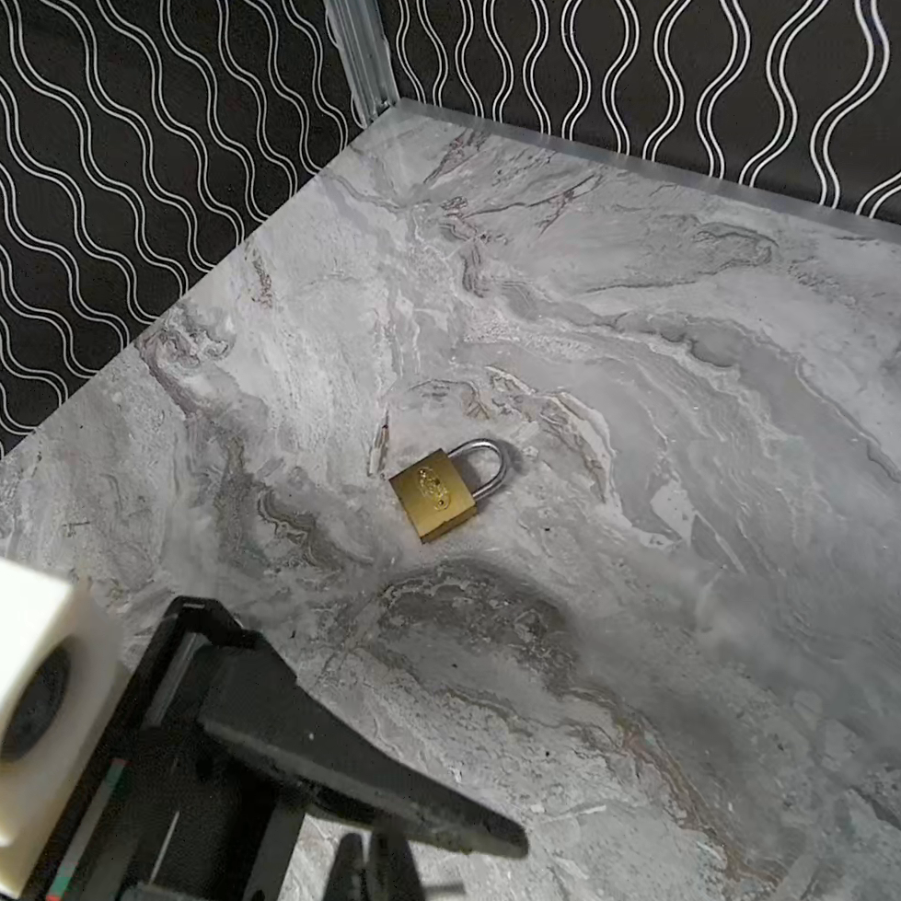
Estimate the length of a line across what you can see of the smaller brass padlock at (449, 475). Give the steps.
Real size ≈ 4.7 cm
Edges: (435, 451), (473, 514)
Size in pixels = √((473 − 435)² + (514 − 451)²) = 74 px
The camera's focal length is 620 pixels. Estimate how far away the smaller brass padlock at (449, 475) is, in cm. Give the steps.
Distance = focal length × real size / size in pixels = 620 × 4.7 / 74 = 39.4 cm
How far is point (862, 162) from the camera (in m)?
0.41
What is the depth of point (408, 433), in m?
0.43
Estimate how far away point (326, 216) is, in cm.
58.2
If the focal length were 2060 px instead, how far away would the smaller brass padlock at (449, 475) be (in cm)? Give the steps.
Distance = focal length × real size / size in pixels = 2060 × 4.7 / 74 = 130.8 cm
